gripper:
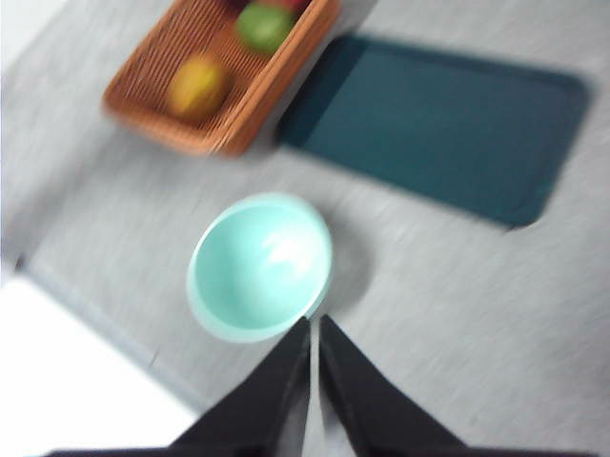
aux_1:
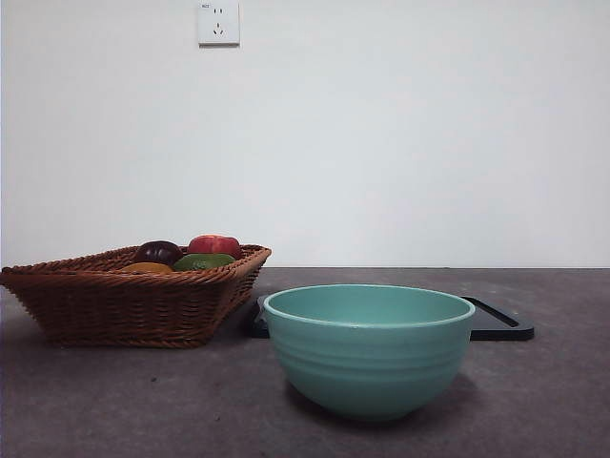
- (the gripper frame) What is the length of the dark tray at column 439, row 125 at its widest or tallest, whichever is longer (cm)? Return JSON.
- {"result_cm": 26.8}
